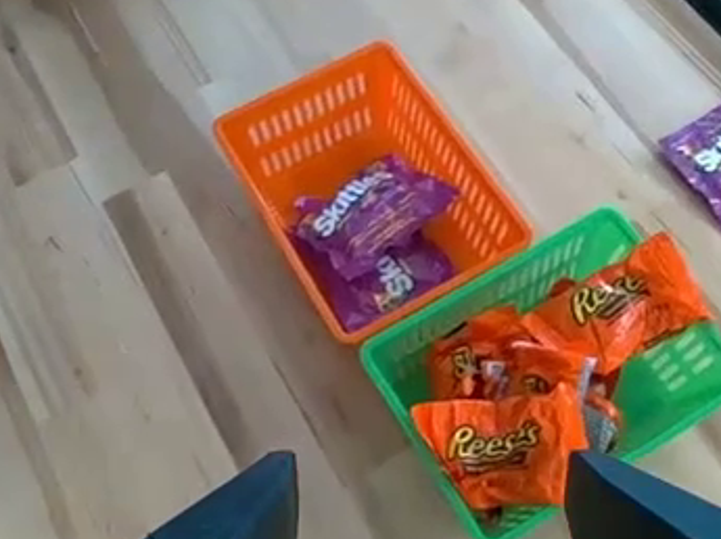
In this gripper-camera view, which is farther from the fingertips: the bright green square plastic bucket at x=682, y=381 or the orange bucket at x=356, y=111?

The orange bucket

Which direction, right or left, would a robot push the bright green square plastic bucket at x=682, y=381 to get it to the purple candy packet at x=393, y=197?

Left

In the frame, which way do you look from the purple candy packet to find the bright green square plastic bucket at x=682, y=381: down or up?

Down

